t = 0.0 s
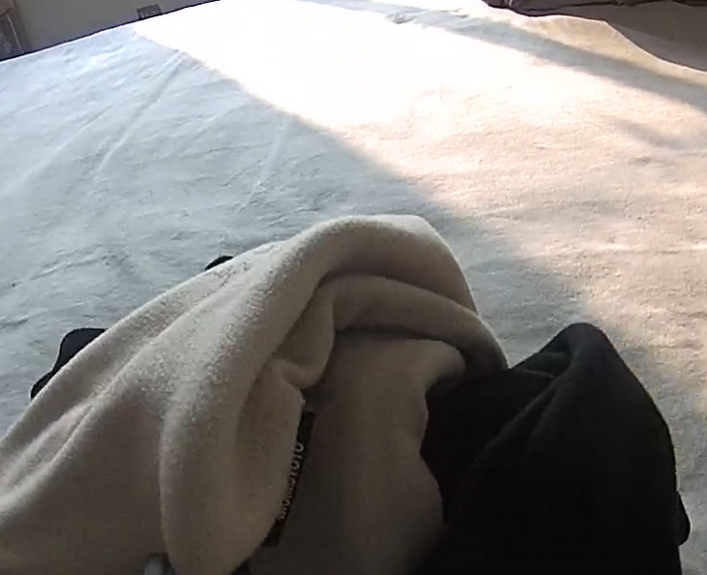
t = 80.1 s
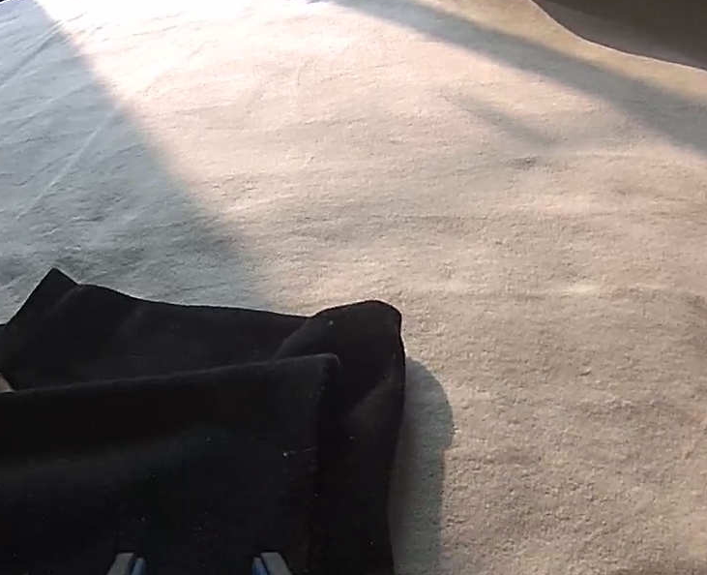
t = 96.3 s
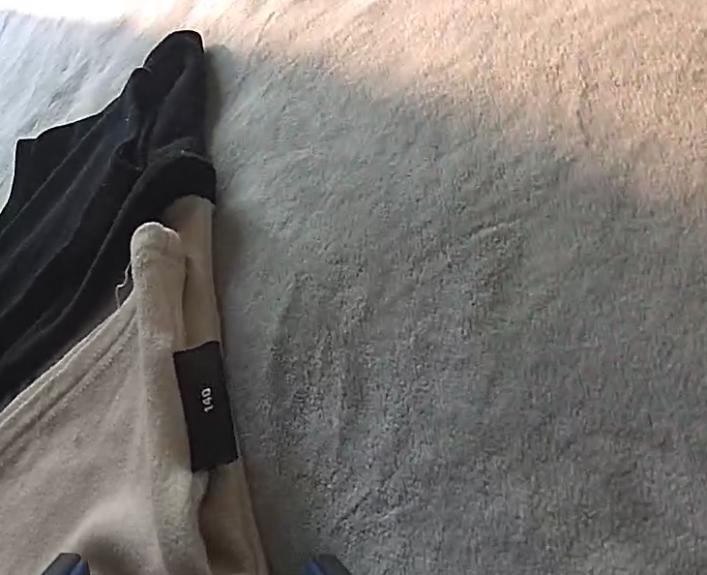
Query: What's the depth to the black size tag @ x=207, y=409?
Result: 0.175 metres
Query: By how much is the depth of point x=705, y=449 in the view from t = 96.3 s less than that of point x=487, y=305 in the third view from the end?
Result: 0.235 metres
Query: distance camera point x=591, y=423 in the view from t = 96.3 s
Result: 0.132 metres
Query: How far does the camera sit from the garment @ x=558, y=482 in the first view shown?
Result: 0.147 metres
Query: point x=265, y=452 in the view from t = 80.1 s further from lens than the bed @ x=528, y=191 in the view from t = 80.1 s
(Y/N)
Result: N
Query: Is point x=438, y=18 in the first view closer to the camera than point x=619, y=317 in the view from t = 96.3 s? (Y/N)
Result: N
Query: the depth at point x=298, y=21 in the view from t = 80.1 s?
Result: 0.653 metres
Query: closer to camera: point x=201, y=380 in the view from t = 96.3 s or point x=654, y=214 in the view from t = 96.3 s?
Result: point x=654, y=214 in the view from t = 96.3 s
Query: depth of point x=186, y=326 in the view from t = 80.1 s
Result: 0.265 metres
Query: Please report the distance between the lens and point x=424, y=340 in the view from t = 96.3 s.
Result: 0.169 metres
